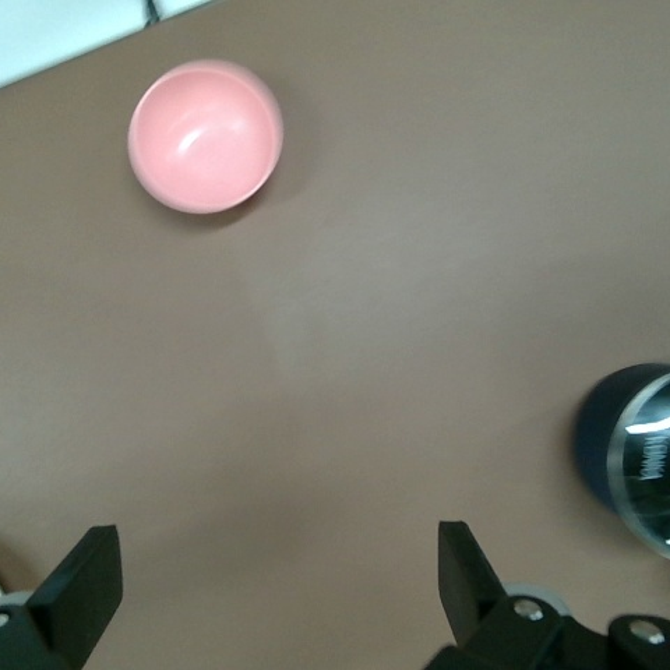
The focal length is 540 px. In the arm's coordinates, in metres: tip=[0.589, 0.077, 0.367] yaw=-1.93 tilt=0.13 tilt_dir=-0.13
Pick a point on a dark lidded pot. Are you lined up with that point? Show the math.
Dark lidded pot: at (667, 462)
Where the gripper would land: (313, 401)
Gap right in the picture ≈ 0.293 m
Gap up in the picture ≈ -0.045 m
Picture right, in the arm's axes = (cos(yaw), sin(yaw)) = (cos(-1.93), sin(-1.93)) = (-0.352, -0.936)
Picture up, in the arm's axes = (-sin(yaw), cos(yaw)) = (0.936, -0.352)
Move = gap right × picture right + gap up × picture up = 0.293 × (-0.352, -0.936) + (-0.045) × (0.936, -0.352) = (-0.145, -0.258) m
Target = tip + move = (0.589, 0.077) + (-0.145, -0.258) = (0.444, -0.181) m
Length of the move = √((-0.145)² + (-0.258)²) = 0.296 m
Lined up (within 0.02 m)? 0.296 ≥ 0.02, so no
